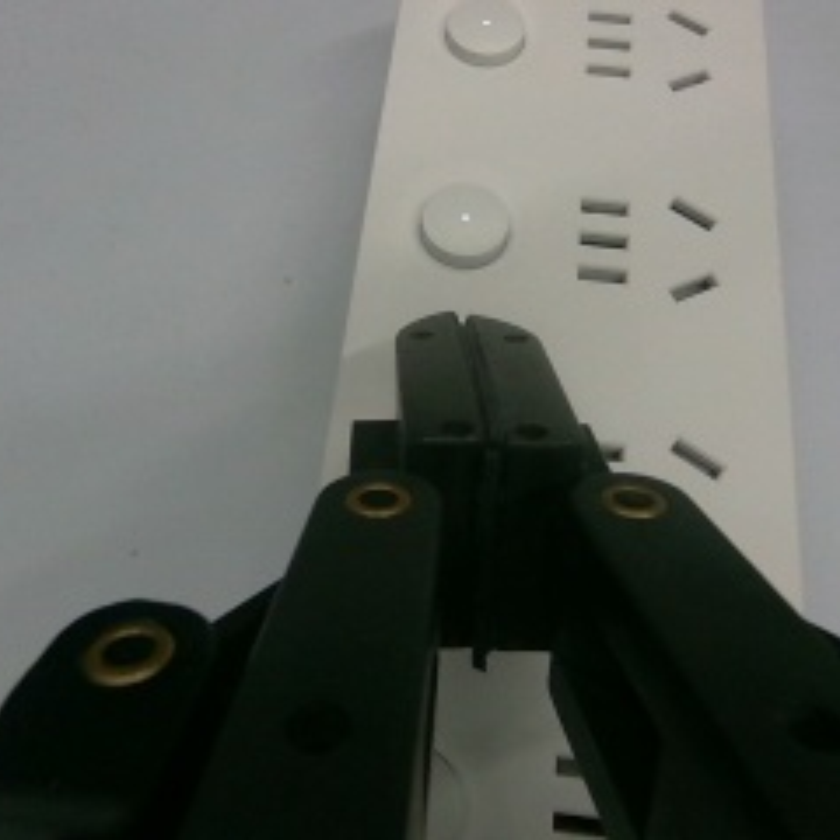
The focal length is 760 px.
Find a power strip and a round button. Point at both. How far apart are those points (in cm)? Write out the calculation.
Power strip: pixel (572, 208), depth ≈ 12.8 cm
Round button: pixel (463, 215), depth ≈ 12.6 cm
Gap across the image ≈ 1.9 cm
Depth gap = 12.8 − 12.6 = 0.2 cm
Distance = √(gap across the image² + depth gap²) = √(1.9² + 0.2²) = 1.9 cm
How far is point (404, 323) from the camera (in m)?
0.12
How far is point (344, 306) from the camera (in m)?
0.15
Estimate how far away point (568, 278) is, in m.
0.12
